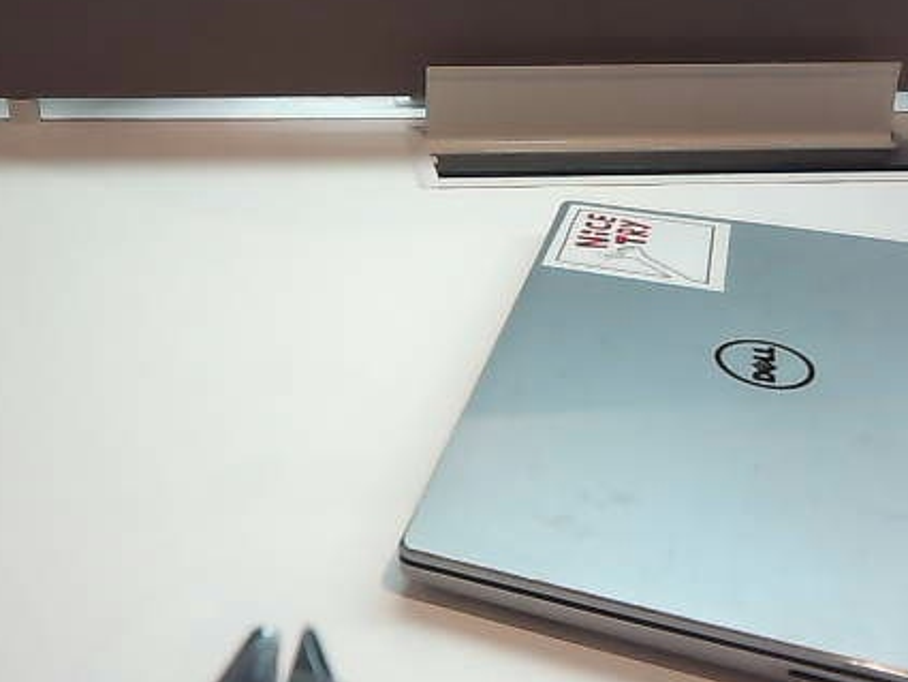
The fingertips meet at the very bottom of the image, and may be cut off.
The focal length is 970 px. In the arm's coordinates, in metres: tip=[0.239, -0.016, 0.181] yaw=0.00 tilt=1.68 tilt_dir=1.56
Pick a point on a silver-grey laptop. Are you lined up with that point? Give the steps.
Silver-grey laptop: at (744, 450)
Where the gripper would land if lowered straight down: below the picture
Gap right in the picture ≈ 0.146 m
Gap up in the picture ≈ 0.243 m
Picture right, in the arm's axes = (cos(yaw), sin(yaw)) = (cos(0.00), sin(0.00)) = (1.000, 0.000)
Picture up, in the arm's axes = (-sin(yaw), cos(yaw)) = (0.000, 1.000)
Move = gap right × picture right + gap up × picture up = 0.146 × (1.000, 0.000) + 0.243 × (0.000, 1.000) = (0.146, 0.243) m
Goal = tip + move = (0.239, -0.016) + (0.146, 0.243) = (0.385, 0.227) m
Distance to move = √(0.146² + 0.243²) = 0.283 m
Lined up (within 0.02 m)? 0.283 ≥ 0.02, so no
